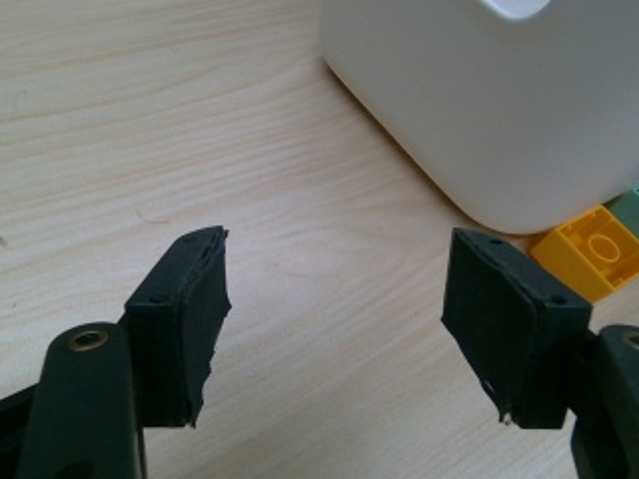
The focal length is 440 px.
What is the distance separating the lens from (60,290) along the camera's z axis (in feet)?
0.508

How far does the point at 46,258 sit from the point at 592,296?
213mm

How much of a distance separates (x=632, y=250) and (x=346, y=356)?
0.128 m

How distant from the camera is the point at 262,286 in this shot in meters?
0.170

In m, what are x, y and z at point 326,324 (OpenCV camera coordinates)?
(0.002, 0.032, 0.166)

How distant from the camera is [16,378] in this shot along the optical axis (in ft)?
0.449

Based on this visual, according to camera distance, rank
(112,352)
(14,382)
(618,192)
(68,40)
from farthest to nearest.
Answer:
(68,40), (618,192), (14,382), (112,352)

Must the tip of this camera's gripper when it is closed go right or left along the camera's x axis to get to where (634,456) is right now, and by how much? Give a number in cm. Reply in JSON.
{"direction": "right", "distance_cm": 3.4}

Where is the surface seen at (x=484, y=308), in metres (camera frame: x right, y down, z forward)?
(0.033, 0.014, 0.088)

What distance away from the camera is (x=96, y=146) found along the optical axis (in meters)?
0.194

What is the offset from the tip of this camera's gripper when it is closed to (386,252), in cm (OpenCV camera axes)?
(2.4, -0.2, 7.5)

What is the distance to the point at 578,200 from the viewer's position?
0.176m

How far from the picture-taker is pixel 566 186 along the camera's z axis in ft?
0.546

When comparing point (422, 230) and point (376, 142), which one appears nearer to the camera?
point (422, 230)

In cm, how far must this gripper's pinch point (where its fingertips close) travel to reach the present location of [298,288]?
6.1

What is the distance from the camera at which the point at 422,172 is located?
21.8 centimetres

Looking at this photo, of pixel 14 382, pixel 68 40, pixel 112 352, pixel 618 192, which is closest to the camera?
pixel 112 352

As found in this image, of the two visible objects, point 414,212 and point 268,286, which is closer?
point 268,286

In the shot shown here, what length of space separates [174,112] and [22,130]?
6.9 centimetres

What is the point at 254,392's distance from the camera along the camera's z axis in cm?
14.7

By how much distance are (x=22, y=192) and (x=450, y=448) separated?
19.3 cm

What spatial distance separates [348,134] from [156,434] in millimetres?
161

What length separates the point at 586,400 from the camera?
0.231 feet

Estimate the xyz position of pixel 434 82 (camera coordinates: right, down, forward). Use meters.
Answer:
(0.046, -0.063, 0.177)

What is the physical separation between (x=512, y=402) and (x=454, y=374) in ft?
0.288

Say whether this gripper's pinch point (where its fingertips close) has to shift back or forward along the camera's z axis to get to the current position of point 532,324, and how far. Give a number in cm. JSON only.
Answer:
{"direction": "back", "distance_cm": 4.1}

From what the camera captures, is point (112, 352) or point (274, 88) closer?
point (112, 352)
